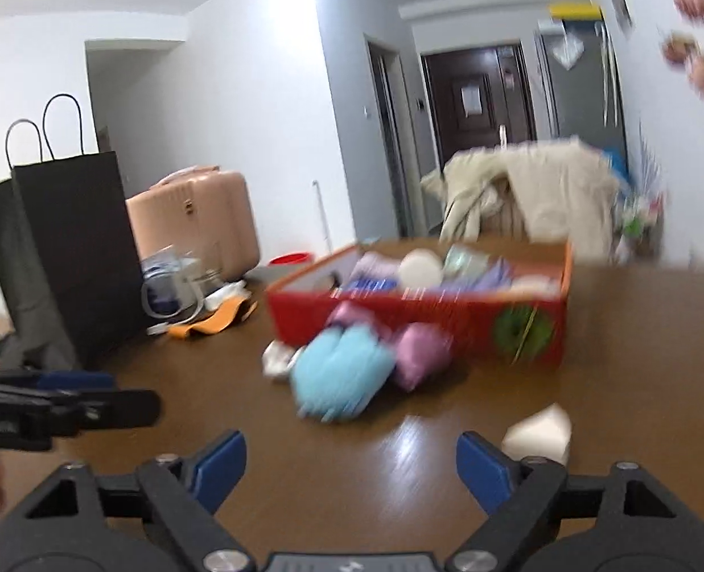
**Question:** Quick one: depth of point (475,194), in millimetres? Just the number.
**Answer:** 1188

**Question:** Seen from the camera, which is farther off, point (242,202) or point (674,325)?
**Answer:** point (242,202)

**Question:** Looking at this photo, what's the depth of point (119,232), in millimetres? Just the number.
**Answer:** 661

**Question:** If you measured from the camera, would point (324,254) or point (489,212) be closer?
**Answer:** point (489,212)

